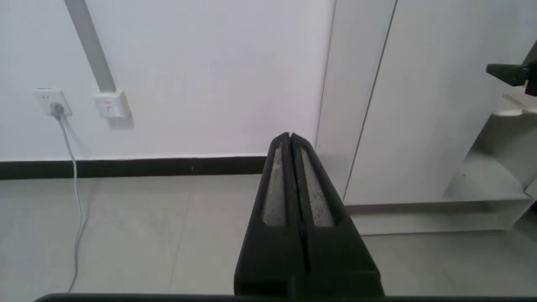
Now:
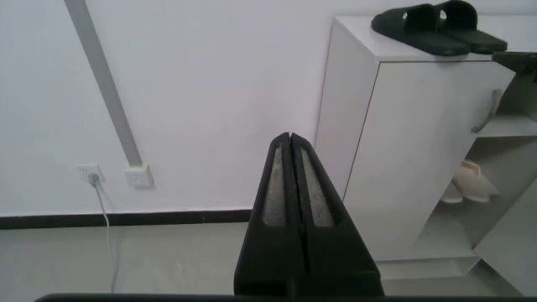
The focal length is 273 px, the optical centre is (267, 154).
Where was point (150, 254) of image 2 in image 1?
[127, 208]
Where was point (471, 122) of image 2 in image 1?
out of view
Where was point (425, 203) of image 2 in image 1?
[477, 104]
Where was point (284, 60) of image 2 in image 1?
out of view
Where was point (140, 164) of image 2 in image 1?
[113, 89]
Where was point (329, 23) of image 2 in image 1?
out of view
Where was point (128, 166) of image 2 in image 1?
[98, 91]
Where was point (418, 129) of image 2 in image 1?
out of view
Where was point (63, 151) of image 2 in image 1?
[15, 68]
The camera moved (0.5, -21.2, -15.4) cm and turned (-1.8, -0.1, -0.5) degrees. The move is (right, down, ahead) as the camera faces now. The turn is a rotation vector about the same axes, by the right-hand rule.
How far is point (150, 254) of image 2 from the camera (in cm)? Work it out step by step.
In image 1: (127, 208)
Lens distortion: small
With the camera's turn undone = (127, 208) rotated by (1.8, 0.1, 0.5) degrees = (128, 198)
Shift in y = 198 - 254 = -56 px
Pixels from centre = 198 - 154 = 44 px
Depth = (focal length × move down - pixels from centre × move ahead) / shift = (273 × (-21.2) - 44 × (-15.4)) / (-56) = (-5787.6 - (-677.6)) / (-56) = -5110 / (-56) = 91.2 cm
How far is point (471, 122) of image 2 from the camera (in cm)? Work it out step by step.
In image 1: out of view, so can't triangulate
Depth ≈ 48.1 cm
